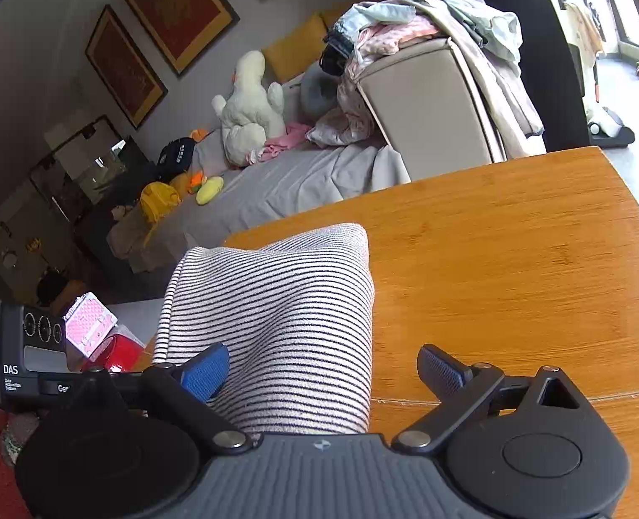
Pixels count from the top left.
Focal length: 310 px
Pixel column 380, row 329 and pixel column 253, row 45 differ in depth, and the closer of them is pixel column 380, row 329.
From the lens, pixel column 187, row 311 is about 17.6cm away.
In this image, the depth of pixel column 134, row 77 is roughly 188.3cm.
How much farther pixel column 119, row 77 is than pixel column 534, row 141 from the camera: 117.0cm.
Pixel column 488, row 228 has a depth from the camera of 23.0cm.
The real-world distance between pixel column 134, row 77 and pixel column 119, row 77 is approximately 24.5cm.
